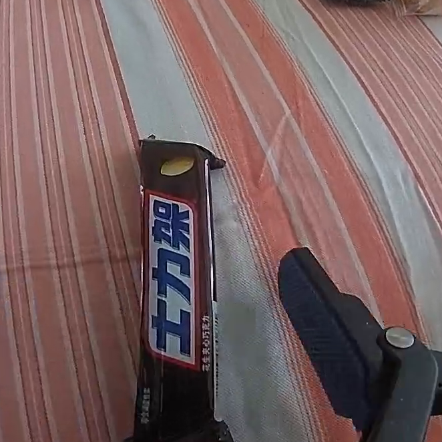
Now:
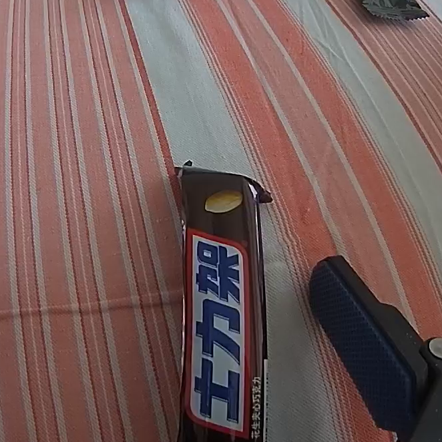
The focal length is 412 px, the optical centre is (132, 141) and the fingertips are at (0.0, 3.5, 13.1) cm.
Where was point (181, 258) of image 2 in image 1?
[141, 216]
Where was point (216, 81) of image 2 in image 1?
[180, 64]
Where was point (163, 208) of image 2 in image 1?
[129, 175]
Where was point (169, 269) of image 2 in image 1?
[133, 227]
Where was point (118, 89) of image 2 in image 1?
[91, 74]
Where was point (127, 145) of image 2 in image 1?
[99, 123]
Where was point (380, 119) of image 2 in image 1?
[335, 93]
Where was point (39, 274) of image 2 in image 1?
[22, 235]
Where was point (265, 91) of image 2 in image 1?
[225, 72]
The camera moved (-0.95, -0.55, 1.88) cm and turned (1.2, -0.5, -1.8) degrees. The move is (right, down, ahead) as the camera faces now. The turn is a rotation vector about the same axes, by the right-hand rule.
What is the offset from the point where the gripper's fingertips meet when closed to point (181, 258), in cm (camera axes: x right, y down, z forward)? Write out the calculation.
Match in image 1: (141, 216)
Lens distortion: small
Without the rotation = (141, 216) rotated by (-1.2, 0.5, 1.8) degrees = (142, 225)
Disparity in x = 142 − 181 = -39 px
Pixels from centre = 142 − 132 = 10 px
Depth = (focal length × move right − pixels from centre × move ahead) / disparity = (412 × (-0.95) − 10 × 1.88) / (-39) = (-391.4 − 18.8) / (-39) = -410.2 / (-39) = 10.5 cm
Right of the camera = (x − centre x) × depth / focal length = (181 − 132) × 10.5 / 412 = 1.2 cm
Down from the camera = (y − centre y) × depth / focal length = (258 − 141) × 10.5 / 412 = 3.0 cm
Offset = (right, down, depth) − fingertips = (1.2, 3.0, 10.5) − (0.0, 3.5, 13.1) = (1.2, -0.5, -2.6) cm
Between the fingers? maybe
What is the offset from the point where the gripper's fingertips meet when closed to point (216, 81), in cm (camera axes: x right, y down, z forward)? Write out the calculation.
Match in image 1: (180, 64)
Lens distortion: small
Without the rotation = (180, 64) rotated by (-1.2, 0.5, 1.8) degrees = (186, 74)
Disparity in x = 186 − 216 = -30 px
Pixels from centre = 186 − 132 = 54 px
Depth = (focal length × move right − pixels from centre × move ahead) / disparity = (412 × (-0.95) − 54 × 1.88) / (-30) = (-391.4 − 101.52) / (-30) = -492.92 / (-30) = 16.4 cm
Right of the camera = (x − centre x) × depth / focal length = (216 − 132) × 16.4 / 412 = 3.3 cm
Down from the camera = (y − centre y) × depth / focal length = (81 − 141) × 16.4 / 412 = -2.4 cm
Offset = (right, down, depth) − fingertips = (3.3, -2.4, 16.4) − (0.0, 3.5, 13.1) = (3.3, -5.9, 3.3) cm
Between the fingers? no
